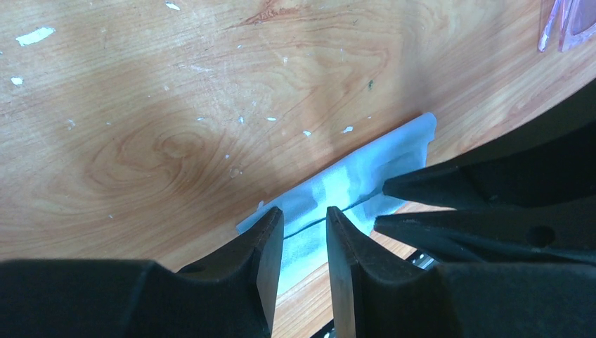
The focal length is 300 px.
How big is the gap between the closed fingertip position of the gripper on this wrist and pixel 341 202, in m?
0.033

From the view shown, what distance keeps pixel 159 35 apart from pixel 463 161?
0.461 feet

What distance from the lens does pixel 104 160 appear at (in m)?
0.102

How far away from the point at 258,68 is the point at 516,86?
0.782ft

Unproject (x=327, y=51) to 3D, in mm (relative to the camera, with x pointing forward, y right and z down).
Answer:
(136, 11, -54)

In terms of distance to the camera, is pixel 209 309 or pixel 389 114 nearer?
pixel 209 309

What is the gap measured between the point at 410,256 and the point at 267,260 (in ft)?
0.644

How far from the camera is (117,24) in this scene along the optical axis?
0.091 meters

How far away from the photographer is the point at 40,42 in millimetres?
83

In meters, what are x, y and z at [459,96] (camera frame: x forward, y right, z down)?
(0.208, 0.108, -0.052)

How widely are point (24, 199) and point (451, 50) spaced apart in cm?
21.7

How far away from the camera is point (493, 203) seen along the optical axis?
162 millimetres

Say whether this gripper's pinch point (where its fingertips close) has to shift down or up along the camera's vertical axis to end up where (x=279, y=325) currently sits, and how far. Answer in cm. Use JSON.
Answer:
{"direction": "down", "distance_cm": 7.7}

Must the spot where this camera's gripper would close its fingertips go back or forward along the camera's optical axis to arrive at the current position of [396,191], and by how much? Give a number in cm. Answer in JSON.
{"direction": "forward", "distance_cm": 3.3}

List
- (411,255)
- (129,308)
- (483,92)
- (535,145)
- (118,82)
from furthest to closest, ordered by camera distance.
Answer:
1. (411,255)
2. (483,92)
3. (535,145)
4. (118,82)
5. (129,308)

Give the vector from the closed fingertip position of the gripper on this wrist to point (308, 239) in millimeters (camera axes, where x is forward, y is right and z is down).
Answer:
(21, 3, 19)

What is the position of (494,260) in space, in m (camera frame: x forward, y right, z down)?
(0.137, 0.087, 0.041)

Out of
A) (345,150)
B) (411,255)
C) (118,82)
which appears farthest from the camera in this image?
(411,255)

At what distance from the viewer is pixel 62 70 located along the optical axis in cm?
8.7

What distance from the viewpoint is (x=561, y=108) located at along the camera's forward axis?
0.122 meters

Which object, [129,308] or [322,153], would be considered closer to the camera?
[129,308]

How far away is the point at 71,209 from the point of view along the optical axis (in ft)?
0.333

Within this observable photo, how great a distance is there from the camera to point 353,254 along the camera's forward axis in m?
0.085

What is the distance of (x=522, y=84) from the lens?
0.836ft

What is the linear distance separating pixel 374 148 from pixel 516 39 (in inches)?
6.08

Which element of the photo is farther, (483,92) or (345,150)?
(483,92)
